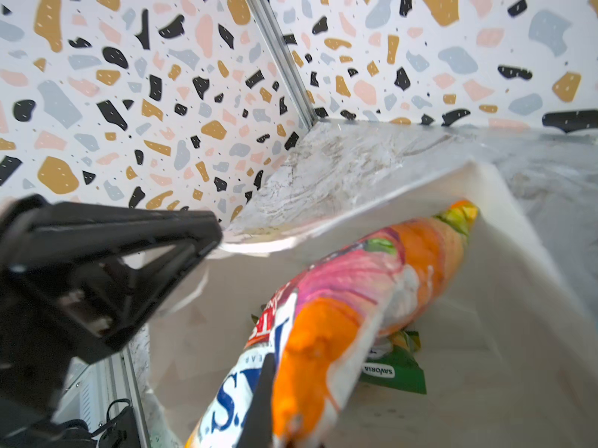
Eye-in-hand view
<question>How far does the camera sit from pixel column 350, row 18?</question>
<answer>approximately 47.7 centimetres</answer>
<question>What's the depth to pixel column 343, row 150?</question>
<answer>approximately 58.9 centimetres</answer>
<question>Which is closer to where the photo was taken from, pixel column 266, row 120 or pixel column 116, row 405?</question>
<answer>pixel column 116, row 405</answer>
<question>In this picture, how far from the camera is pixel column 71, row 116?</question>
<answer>approximately 42.4 centimetres</answer>
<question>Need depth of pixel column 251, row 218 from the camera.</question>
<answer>approximately 59.7 centimetres</answer>
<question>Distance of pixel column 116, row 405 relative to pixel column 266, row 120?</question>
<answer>approximately 68.1 centimetres</answer>
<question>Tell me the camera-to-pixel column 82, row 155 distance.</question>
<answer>approximately 45.1 centimetres</answer>
